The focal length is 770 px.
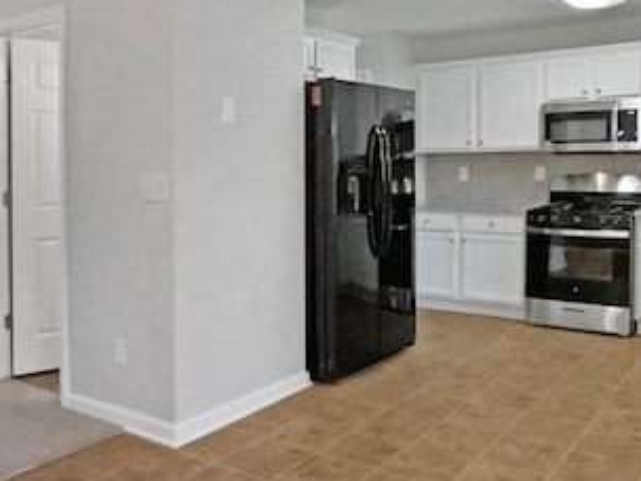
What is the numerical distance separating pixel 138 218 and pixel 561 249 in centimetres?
340

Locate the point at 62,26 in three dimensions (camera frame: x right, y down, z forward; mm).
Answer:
(-1249, -1022, 3972)

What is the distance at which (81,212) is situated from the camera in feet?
12.9

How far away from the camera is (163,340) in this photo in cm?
354

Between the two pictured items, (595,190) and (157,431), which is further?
(595,190)

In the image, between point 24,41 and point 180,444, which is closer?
point 180,444

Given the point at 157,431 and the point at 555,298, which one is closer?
the point at 157,431

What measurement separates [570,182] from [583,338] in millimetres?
1429

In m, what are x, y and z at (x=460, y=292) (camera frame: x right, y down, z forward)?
(1.21, 0.45, 6.48)

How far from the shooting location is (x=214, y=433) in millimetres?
3621

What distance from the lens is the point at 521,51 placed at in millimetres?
6578

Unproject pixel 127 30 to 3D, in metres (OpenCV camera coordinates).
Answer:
(-0.86, -0.93, 3.66)

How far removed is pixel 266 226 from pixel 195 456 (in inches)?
51.0

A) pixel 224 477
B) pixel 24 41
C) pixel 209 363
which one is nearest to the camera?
pixel 224 477

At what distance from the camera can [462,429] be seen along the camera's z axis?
3.61 meters

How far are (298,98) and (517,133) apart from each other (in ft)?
8.67

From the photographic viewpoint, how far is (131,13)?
11.9 ft

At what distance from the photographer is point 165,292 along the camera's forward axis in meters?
3.52

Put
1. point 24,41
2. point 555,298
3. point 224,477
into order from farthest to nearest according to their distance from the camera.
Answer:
point 555,298
point 24,41
point 224,477

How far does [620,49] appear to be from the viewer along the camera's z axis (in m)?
5.74

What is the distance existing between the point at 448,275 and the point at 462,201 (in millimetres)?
809

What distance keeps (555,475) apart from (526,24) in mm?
4332

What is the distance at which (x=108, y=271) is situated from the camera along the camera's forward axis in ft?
12.5
